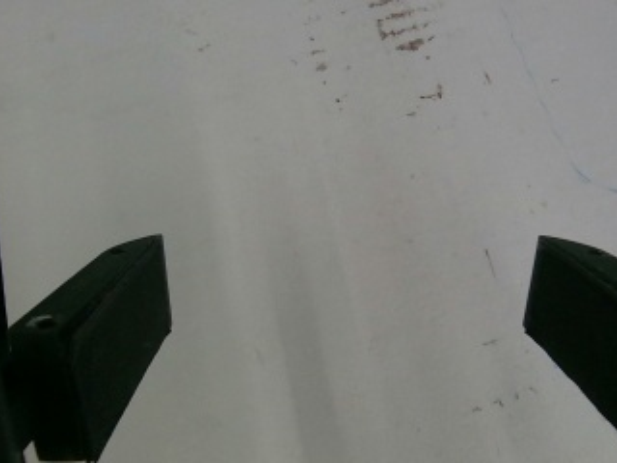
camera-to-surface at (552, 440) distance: 0.20 meters
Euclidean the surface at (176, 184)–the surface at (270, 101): 0.07 meters
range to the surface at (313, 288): 0.21 meters
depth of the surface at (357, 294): 0.21 meters
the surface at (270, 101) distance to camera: 0.23 meters
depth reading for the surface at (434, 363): 0.20 meters
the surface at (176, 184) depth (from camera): 0.22 meters
